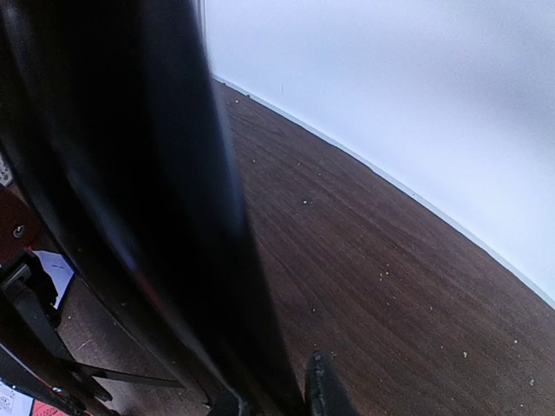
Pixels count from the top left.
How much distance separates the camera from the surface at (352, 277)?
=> 32.1 cm
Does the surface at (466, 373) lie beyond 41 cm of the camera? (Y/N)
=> N
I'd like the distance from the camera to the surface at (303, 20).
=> 44.0 cm
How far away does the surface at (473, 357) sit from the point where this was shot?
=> 25.1 cm
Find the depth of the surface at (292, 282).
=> 31.4 cm
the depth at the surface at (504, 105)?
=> 27.5 cm
